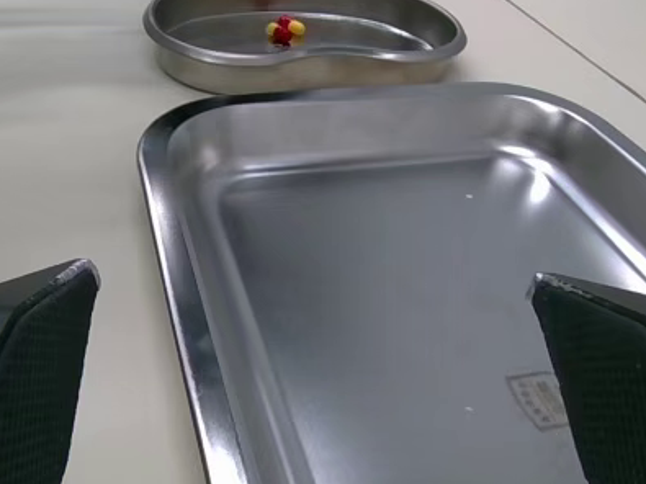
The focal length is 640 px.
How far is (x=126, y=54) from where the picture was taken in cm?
33.2

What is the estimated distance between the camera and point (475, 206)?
0.905ft

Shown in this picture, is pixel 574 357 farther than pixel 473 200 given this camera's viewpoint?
No

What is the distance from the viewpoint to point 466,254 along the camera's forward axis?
0.252m

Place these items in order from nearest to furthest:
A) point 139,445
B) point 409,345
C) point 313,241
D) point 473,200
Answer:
point 139,445, point 409,345, point 313,241, point 473,200

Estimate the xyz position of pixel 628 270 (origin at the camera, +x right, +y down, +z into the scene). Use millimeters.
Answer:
(119, 11, 258)

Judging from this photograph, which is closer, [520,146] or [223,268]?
[223,268]

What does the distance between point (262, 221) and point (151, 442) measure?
104 mm

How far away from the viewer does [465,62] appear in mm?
372

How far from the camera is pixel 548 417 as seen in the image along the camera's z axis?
0.654 feet

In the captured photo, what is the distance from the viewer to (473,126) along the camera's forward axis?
301 mm

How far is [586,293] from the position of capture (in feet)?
0.303

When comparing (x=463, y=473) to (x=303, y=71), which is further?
(x=303, y=71)

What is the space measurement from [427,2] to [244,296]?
244 mm

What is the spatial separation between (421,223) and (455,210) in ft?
0.064

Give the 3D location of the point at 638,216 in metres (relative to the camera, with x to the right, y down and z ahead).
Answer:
(0.126, -0.010, 0.264)

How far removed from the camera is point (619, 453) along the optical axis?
3.28 inches

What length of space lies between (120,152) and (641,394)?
0.233m

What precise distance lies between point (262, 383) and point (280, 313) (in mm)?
31

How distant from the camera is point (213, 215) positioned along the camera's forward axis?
0.245 meters

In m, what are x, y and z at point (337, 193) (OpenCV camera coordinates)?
(0.005, -0.020, 0.268)

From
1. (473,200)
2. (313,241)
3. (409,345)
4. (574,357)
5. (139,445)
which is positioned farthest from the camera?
(473,200)

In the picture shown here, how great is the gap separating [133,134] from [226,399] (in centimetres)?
16.2
